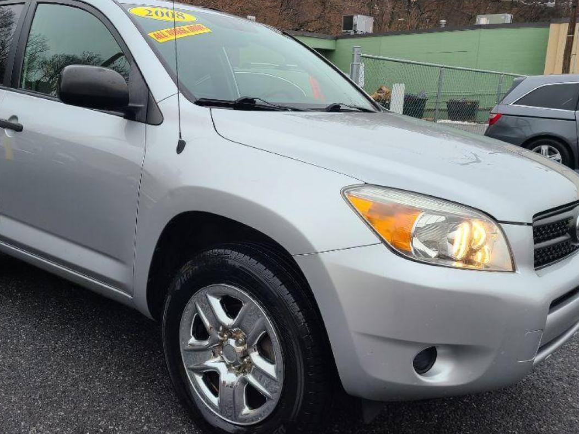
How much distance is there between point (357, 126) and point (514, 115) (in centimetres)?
741

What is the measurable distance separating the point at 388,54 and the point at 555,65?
7615 millimetres

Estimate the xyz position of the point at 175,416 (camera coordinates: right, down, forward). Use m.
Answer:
(-0.46, 0.80, 2.30)

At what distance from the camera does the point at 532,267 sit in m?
1.86

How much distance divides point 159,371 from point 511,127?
25.7ft

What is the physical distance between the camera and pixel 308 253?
1.77m

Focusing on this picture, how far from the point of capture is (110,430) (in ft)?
7.11

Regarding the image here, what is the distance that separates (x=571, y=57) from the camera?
22.5 meters

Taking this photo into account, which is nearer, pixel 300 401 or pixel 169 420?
pixel 300 401

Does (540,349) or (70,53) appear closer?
(540,349)

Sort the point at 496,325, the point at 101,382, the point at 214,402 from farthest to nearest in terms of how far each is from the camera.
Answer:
1. the point at 101,382
2. the point at 214,402
3. the point at 496,325

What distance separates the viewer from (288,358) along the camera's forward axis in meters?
1.85

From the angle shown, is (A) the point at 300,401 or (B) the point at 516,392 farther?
(B) the point at 516,392

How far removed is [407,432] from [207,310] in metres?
0.96

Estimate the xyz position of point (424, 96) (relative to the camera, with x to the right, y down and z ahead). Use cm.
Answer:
(270, -242, 1183)

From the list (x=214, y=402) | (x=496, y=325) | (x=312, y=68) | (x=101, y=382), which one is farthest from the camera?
(x=312, y=68)

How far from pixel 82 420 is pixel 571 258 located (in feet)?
6.34

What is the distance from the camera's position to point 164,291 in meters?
2.36

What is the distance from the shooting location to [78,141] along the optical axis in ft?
7.98

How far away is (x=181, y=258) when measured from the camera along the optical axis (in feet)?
7.62

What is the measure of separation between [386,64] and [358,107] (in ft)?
28.8

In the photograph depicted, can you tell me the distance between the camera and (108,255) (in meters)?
2.40

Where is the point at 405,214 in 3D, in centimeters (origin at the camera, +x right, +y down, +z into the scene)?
(34, -1, 175)
